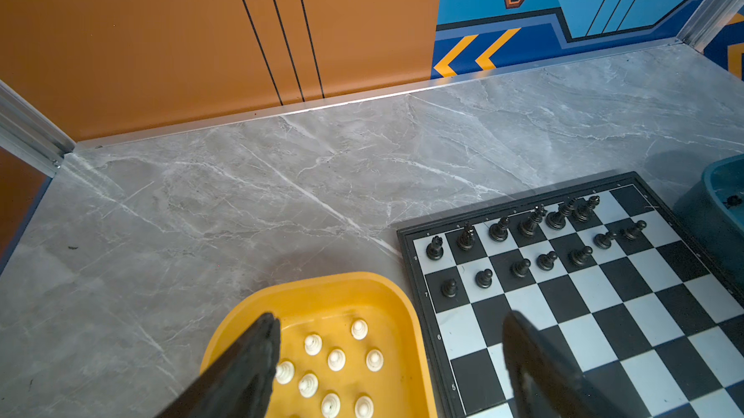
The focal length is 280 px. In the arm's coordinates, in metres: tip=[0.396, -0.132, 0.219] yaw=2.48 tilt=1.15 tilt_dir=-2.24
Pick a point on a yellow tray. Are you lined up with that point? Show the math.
Yellow tray: pixel (319, 305)
Where the gripper would land if lowered vertically: (386, 382)
Gap right in the image ≈ -0.064 m
Gap up in the image ≈ 0.056 m
Image right, in the arm's axes = (cos(yaw), sin(yaw)) = (cos(2.48), sin(2.48)) = (-0.789, 0.614)
Image up, in the arm's axes = (-sin(yaw), cos(yaw)) = (-0.614, -0.789)
Move = gap right · image right + gap up · image up = -0.064 · (-0.789, 0.614) + 0.056 · (-0.614, -0.789) = (0.016, -0.083) m
Target = tip + move = (0.396, -0.132) + (0.016, -0.083) = (0.412, -0.215) m
Length of the move = √(0.016² + (-0.083)²) = 0.085 m
Lined up (within 0.02 m)? 0.085 ≥ 0.02, so no
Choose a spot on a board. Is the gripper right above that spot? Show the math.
Board: pixel (645, 317)
Where the gripper would land if lowered vertically: (386, 382)
Gap right in the image ≈ 0.242 m
Gap up in the image ≈ 0.043 m
Image right, in the arm's axes = (cos(yaw), sin(yaw)) = (cos(2.48), sin(2.48)) = (-0.789, 0.614)
Image up, in the arm's axes = (-sin(yaw), cos(yaw)) = (-0.614, -0.789)
Move = gap right · image right + gap up · image up = 0.242 · (-0.789, 0.614) + 0.043 · (-0.614, -0.789) = (-0.217, 0.115) m
Target = tip + move = (0.396, -0.132) + (-0.217, 0.115) = (0.179, -0.017) m
Length of the move = √((-0.217)² + 0.115²) = 0.246 m
Lined up (within 0.02 m)? 0.246 ≥ 0.02, so no
